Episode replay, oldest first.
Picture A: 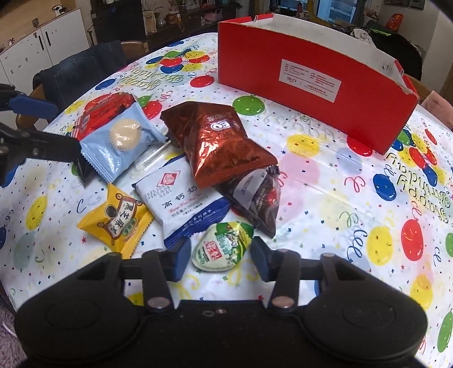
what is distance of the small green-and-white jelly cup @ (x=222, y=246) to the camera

0.154 m.

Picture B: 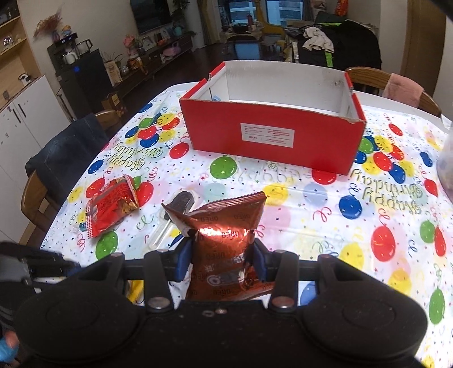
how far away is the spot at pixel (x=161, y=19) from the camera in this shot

2.833 m.

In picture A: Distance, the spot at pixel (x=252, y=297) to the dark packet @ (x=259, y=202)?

0.073 m.

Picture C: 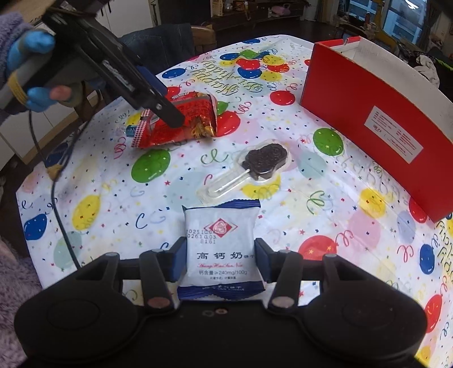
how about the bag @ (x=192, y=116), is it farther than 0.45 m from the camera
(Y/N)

N.

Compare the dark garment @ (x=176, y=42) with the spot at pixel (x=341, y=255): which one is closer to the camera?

The spot at pixel (x=341, y=255).

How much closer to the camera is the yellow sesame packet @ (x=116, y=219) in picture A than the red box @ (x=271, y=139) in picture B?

0.148 m.

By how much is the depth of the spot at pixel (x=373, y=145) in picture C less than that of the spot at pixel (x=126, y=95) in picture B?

2.261 m.

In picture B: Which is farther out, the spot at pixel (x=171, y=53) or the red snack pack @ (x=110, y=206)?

The spot at pixel (x=171, y=53).

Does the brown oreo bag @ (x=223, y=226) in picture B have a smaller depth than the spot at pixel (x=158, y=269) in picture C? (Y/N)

N.

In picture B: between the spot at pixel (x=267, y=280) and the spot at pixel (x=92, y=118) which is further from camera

The spot at pixel (x=92, y=118).

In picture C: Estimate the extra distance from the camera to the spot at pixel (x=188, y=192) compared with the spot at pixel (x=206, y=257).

0.079 m.

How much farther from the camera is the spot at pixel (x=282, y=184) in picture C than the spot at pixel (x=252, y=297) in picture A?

0.074 m.

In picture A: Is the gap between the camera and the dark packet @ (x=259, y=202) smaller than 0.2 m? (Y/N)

Y.

